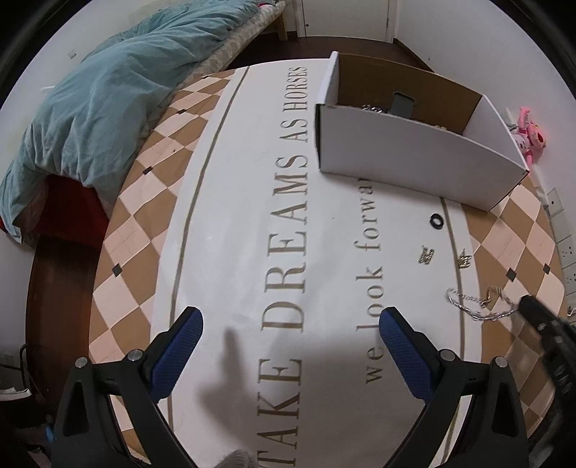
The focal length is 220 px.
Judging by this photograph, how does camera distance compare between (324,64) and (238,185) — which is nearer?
(238,185)

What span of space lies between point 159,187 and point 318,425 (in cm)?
25.7

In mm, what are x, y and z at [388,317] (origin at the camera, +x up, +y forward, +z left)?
(-38, 103, -51)

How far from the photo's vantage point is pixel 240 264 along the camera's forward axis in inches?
6.24

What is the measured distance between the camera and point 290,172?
185 millimetres

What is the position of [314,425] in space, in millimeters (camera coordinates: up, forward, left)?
(-121, 111, -17)

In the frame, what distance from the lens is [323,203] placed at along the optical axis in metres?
0.170

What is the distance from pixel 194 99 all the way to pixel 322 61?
0.726ft

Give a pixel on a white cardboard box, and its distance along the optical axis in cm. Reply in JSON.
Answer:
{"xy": [414, 158], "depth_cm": 13.4}

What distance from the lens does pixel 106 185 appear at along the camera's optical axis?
0.202 m

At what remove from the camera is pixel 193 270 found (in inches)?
6.32

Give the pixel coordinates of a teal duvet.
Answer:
(94, 94)

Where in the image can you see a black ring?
[436,222]

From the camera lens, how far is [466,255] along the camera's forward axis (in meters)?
0.141

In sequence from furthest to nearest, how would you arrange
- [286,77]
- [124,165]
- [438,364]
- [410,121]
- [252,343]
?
1. [286,77]
2. [124,165]
3. [252,343]
4. [410,121]
5. [438,364]

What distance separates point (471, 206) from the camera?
0.510ft

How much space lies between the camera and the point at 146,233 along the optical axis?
0.589 feet

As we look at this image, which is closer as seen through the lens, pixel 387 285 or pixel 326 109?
pixel 326 109

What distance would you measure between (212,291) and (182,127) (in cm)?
22.4

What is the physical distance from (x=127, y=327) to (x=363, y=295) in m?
0.197
